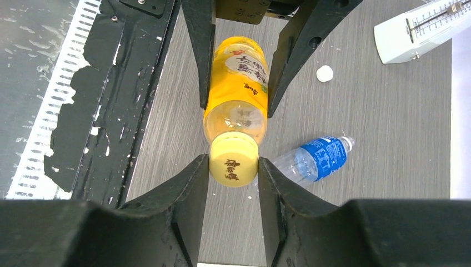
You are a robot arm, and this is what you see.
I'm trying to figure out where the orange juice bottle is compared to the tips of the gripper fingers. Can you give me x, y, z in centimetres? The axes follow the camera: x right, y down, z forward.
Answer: (0.3, -2.7, 1.6)
